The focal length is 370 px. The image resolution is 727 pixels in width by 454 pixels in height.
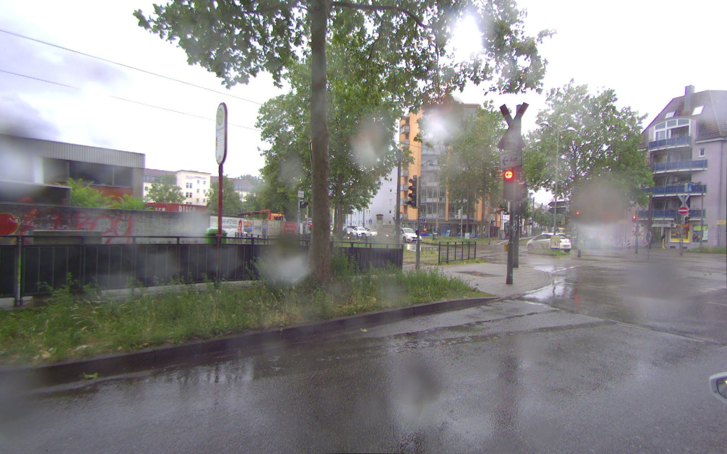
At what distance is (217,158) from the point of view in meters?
7.36

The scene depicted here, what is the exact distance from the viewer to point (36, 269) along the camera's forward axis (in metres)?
5.53

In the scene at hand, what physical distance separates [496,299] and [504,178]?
4056 millimetres

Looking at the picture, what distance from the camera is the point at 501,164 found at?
10.9 metres

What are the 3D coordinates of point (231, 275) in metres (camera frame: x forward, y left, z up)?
(7.53, 2.71, -0.89)

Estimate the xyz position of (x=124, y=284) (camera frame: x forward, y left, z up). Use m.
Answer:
(5.52, 3.58, -0.78)

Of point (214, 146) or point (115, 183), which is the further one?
point (115, 183)

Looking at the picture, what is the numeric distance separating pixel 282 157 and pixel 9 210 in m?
17.0

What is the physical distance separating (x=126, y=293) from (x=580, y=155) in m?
40.6

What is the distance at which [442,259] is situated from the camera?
17182 millimetres

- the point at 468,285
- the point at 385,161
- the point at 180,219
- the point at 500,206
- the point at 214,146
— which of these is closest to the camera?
the point at 214,146

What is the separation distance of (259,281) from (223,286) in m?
0.86

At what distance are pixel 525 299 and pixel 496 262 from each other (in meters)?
9.21

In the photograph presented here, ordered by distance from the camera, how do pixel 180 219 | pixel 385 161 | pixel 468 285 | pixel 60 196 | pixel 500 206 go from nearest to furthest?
pixel 468 285
pixel 500 206
pixel 60 196
pixel 180 219
pixel 385 161

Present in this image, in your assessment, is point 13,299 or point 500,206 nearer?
point 13,299

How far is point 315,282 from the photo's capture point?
5581 millimetres

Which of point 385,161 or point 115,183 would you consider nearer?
point 115,183

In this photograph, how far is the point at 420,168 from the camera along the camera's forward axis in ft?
220

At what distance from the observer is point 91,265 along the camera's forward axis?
5956 millimetres

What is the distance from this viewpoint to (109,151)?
64.9 ft

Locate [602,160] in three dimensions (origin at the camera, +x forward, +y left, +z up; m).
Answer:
(33.73, -21.34, 6.00)

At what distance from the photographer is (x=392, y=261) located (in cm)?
924

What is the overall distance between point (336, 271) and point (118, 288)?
3.72 meters
